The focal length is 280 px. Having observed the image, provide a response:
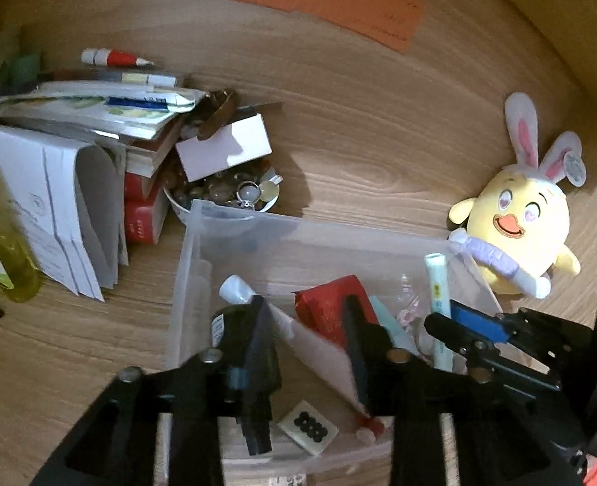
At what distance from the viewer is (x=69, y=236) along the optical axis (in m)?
0.127

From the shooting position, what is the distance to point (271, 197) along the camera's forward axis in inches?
9.79

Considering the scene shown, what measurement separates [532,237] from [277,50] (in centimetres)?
35.8

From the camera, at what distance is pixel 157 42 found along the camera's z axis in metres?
0.185

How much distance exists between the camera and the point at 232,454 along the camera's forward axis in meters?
0.138

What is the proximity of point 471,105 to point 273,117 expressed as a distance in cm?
24.6

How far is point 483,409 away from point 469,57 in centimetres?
34.1

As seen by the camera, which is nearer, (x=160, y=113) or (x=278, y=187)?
(x=160, y=113)

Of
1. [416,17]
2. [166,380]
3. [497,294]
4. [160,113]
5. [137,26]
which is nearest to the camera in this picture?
[166,380]

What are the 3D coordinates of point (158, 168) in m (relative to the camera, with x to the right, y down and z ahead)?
(-0.116, -0.060, 0.201)

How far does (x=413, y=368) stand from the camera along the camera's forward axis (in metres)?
0.070

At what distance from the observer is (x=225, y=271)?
22.9cm

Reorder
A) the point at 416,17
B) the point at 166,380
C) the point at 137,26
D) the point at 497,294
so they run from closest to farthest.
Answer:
the point at 166,380
the point at 137,26
the point at 416,17
the point at 497,294

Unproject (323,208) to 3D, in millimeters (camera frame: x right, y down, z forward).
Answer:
(32, -44, 355)

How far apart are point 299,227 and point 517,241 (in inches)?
10.97

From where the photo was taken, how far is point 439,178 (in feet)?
1.135

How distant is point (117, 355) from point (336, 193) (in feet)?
0.969

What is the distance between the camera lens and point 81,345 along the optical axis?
149 millimetres

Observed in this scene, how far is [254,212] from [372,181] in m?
0.201

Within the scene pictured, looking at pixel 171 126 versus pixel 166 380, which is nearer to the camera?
pixel 166 380

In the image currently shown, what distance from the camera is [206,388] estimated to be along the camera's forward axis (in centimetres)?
6.5

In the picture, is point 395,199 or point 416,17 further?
point 395,199

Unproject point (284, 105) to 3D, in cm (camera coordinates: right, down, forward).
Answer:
(-1.5, -13.8, 25.6)
